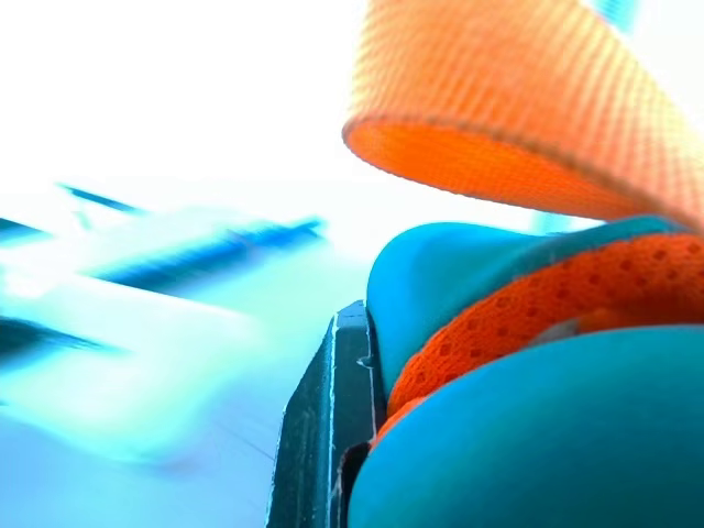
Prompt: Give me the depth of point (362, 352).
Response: The depth is 0.070m.

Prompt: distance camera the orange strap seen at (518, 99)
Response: It's 0.059m away.

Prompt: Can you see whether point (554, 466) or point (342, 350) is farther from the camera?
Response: I think point (342, 350).

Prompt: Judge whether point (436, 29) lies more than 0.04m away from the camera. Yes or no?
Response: yes

